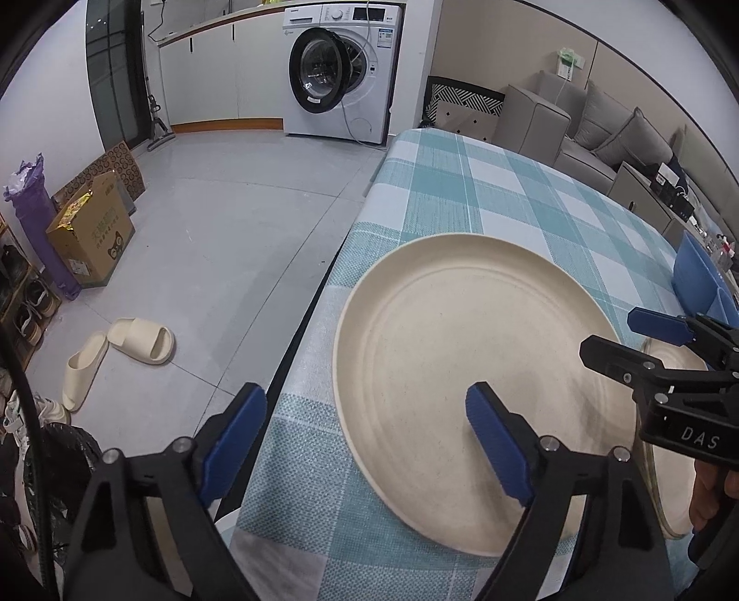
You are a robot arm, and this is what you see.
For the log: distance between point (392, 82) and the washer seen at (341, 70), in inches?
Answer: 13.3 inches
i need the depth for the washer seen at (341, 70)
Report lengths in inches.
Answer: 35.8 inches
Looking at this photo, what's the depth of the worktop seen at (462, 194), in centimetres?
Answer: 27.8 centimetres
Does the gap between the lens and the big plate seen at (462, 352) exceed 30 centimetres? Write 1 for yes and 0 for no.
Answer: 0
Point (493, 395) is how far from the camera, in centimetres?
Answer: 9.9 centimetres
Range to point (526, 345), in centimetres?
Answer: 16.7 centimetres
